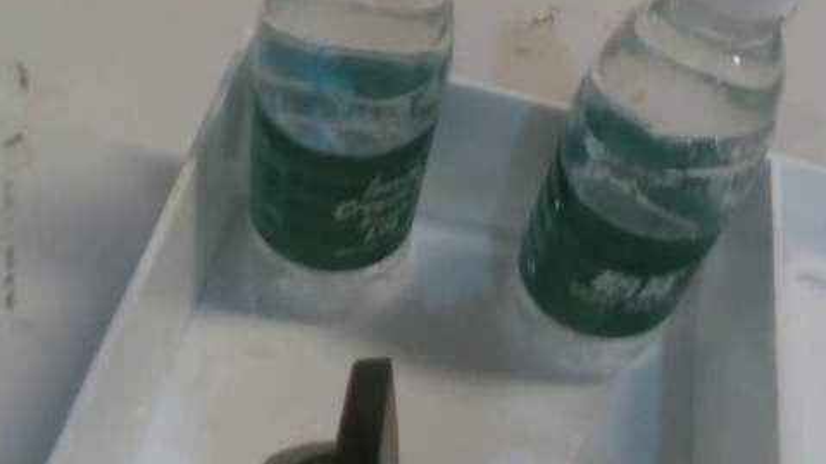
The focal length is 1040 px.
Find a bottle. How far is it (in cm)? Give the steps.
Pixel: (666, 135)
Endpoints: (575, 101), (759, 170)
Apparent span = √((759 − 575)² + (170 − 101)²) = 197 px
Real span ≈ 5.7 cm
Distance from the camera = focal length × real span ÷ apparent span = 1040 × 5.7 ÷ 197 = 30.1 cm
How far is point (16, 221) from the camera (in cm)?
39.2
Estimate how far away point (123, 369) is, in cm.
29.7
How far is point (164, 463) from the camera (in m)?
0.342
